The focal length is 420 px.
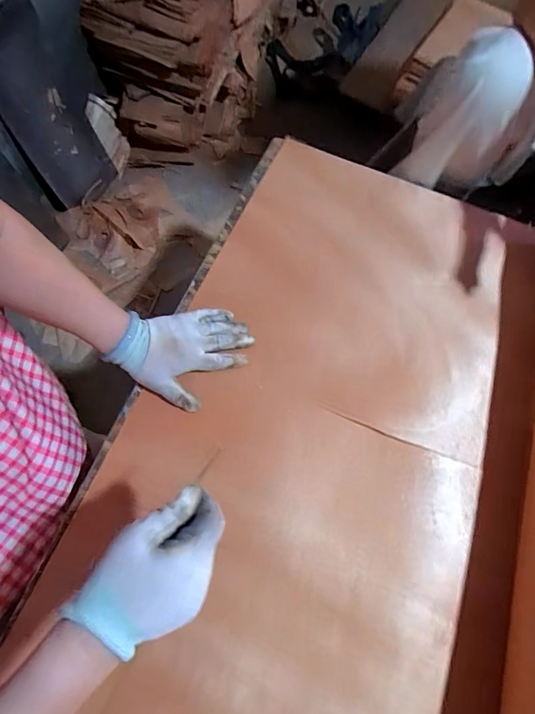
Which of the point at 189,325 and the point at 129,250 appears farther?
the point at 129,250

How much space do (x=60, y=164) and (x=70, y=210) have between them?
121 millimetres

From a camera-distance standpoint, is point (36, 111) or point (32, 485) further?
point (36, 111)

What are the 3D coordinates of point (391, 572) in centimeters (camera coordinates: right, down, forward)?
(14.6, 25.5, 49.3)

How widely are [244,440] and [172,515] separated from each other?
0.780 ft

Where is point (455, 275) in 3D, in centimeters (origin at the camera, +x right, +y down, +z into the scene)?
(28.6, -12.3, 65.1)

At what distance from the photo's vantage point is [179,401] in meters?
0.542

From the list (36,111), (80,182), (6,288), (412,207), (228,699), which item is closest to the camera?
(6,288)

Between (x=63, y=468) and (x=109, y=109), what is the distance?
1.148 metres

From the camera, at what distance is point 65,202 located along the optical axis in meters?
1.190

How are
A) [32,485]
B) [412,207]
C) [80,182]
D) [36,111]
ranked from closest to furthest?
[32,485] → [412,207] → [36,111] → [80,182]

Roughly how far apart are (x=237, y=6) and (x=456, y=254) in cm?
91.1

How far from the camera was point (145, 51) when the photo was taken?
1050mm

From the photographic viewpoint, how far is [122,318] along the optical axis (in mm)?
514

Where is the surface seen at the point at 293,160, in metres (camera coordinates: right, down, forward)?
(0.043, -0.334, 0.721)

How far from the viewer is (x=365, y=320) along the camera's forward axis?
0.596 meters

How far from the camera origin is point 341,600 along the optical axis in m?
0.479

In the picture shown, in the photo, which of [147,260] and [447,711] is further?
[147,260]

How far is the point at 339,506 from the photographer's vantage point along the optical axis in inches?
20.84

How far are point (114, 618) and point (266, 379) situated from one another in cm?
34.9

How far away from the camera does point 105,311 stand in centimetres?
49.1

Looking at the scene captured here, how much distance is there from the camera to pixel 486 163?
27.12 inches

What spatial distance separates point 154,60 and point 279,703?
4.321 ft
